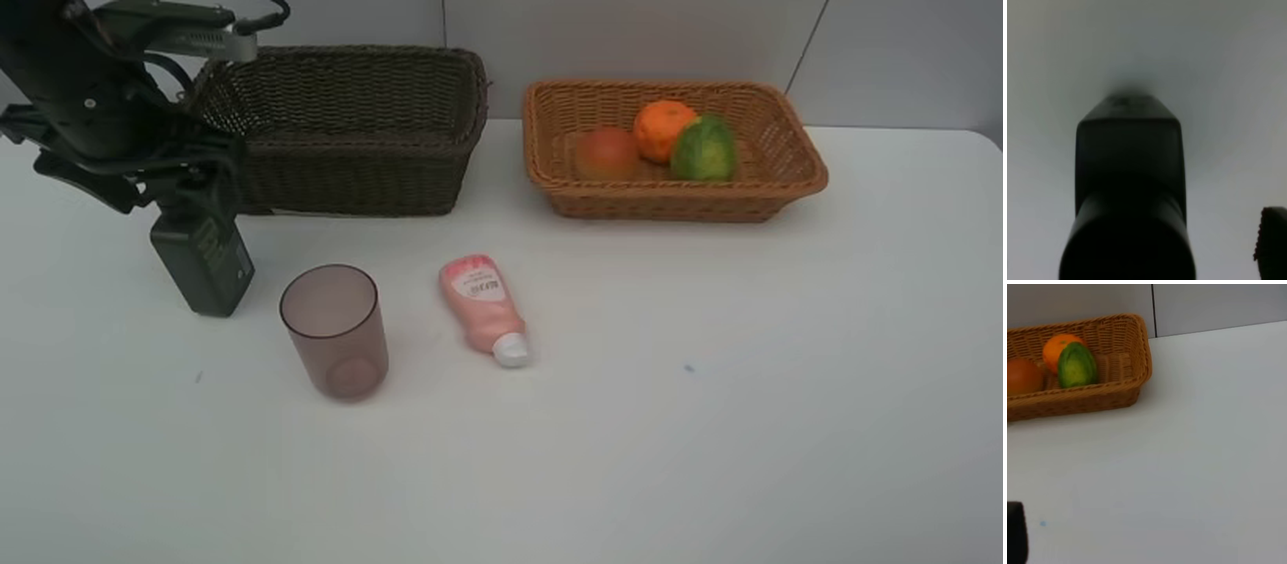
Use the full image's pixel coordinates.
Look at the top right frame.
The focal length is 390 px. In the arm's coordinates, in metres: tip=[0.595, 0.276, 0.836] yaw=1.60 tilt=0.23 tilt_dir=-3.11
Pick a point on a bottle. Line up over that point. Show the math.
Bottle: at (1130, 163)
Where the gripper would land: (1130, 222)
Offset right in the picture ≈ 0.000 m
Offset up in the picture ≈ 0.016 m
Picture right, in the arm's axes = (cos(yaw), sin(yaw)) = (cos(1.60), sin(1.60)) = (-0.029, 1.000)
Picture up, in the arm's axes = (-sin(yaw), cos(yaw)) = (-1.000, -0.029)
Move = offset right × picture right + offset up × picture up = 0.000 × (-0.029, 1.000) + 0.016 × (-1.000, -0.029) = (-0.016, 0.000) m
Target = tip + move = (0.595, 0.276) + (-0.016, 0.000) = (0.579, 0.276) m
Distance to move = √((-0.016)² + 0.000²) = 0.016 m
Lined up before moving (within 0.02 m)? 0.016 < 0.02, so yes
